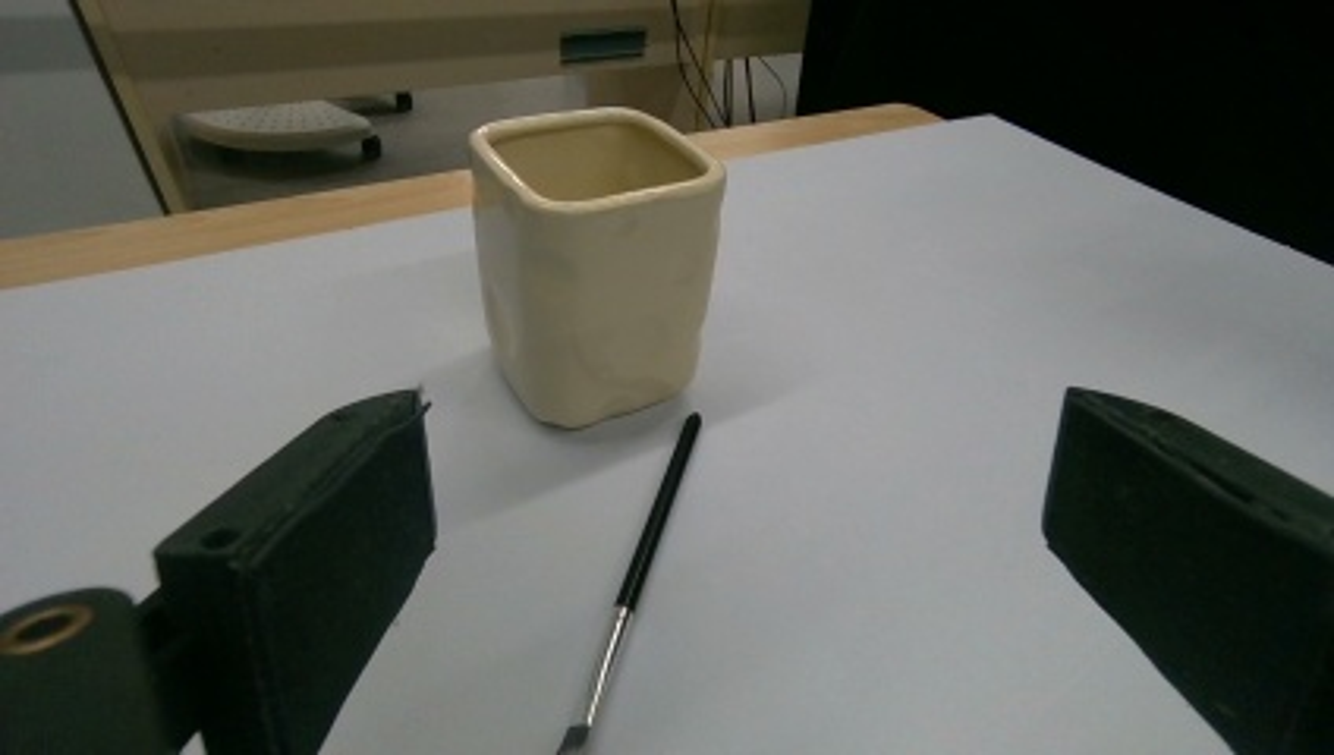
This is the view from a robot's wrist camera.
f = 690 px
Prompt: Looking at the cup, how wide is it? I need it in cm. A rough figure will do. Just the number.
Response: 9

